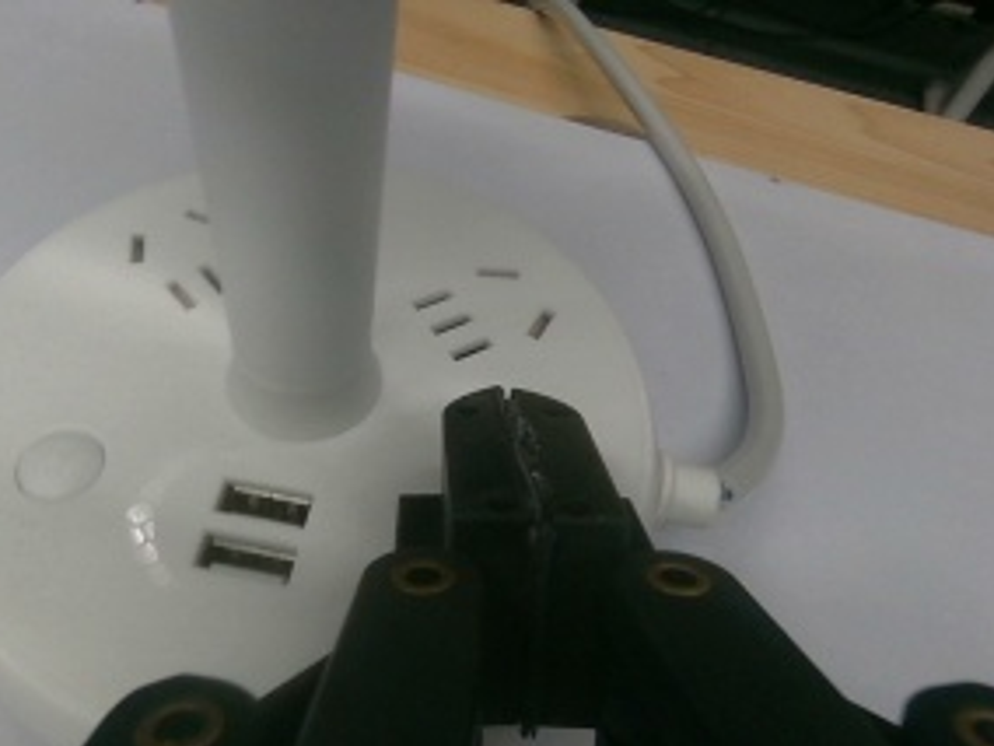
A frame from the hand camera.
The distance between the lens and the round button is 110 mm.
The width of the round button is 12 mm.
